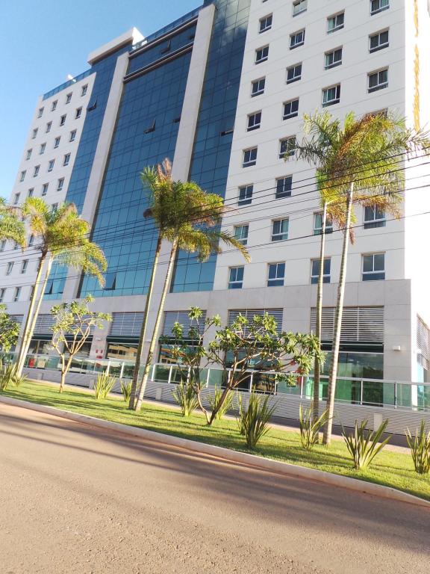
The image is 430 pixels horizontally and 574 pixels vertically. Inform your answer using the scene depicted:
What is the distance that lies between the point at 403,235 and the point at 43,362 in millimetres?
24677

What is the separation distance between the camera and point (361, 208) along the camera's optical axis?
21.7m

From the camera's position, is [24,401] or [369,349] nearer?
[24,401]

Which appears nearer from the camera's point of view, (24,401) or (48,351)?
(24,401)

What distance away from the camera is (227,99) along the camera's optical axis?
1253 inches

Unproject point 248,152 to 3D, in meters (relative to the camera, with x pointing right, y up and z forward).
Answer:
(2.49, 10.12, 28.70)

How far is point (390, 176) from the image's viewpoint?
13.1 m

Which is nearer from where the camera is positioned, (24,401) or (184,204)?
(24,401)

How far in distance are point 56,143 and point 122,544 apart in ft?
169

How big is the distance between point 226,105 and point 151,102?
10464 mm

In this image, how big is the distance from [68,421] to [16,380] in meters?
10.4

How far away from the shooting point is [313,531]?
4199 mm

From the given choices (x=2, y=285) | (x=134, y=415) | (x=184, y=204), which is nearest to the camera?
(x=134, y=415)

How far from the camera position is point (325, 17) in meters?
27.6

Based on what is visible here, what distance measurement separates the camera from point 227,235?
18.0 meters

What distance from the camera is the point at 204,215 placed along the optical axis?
667 inches

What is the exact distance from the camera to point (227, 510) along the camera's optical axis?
14.9ft

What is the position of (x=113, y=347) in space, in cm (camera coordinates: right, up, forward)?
(-818, -482, 3069)

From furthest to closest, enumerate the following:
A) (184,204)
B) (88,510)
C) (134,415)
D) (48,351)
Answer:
1. (48,351)
2. (184,204)
3. (134,415)
4. (88,510)

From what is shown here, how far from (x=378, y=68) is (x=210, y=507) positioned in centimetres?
2729

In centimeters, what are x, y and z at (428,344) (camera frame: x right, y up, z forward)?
(1359, -368, 2430)

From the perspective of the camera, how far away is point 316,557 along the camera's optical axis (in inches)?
138

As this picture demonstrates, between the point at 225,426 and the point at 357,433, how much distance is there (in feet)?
16.2
